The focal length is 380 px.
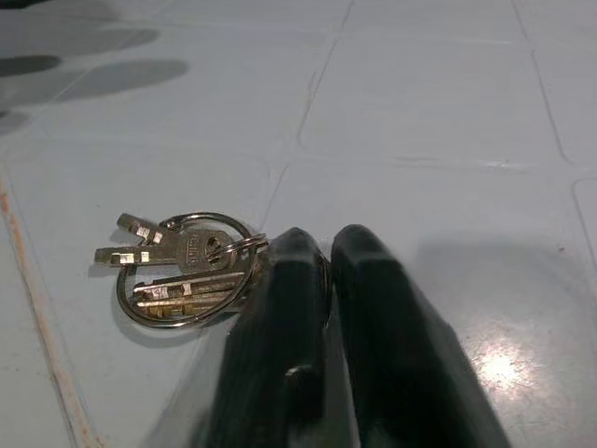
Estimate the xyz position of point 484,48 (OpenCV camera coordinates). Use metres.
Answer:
(0.099, -0.091, 0.202)

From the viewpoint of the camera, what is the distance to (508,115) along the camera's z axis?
0.527ft

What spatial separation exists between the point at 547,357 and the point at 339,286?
0.059 meters

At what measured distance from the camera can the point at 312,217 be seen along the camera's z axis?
0.402 feet

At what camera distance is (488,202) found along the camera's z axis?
128 mm

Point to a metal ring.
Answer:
(251,266)

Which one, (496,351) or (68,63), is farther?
(68,63)

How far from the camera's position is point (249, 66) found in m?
0.180

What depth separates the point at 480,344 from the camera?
10.3 centimetres

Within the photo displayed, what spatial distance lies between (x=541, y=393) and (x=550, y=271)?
0.118 ft

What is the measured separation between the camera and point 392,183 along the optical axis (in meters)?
0.133

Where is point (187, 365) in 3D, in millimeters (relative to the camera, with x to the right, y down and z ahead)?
(-28, 36, 95)

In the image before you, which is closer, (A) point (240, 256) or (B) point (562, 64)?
(A) point (240, 256)

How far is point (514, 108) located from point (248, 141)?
4.55 inches

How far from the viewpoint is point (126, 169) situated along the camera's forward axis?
5.41 inches

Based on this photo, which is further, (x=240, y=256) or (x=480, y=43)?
(x=480, y=43)

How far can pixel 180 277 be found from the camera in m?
0.107

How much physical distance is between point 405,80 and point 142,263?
0.451 ft
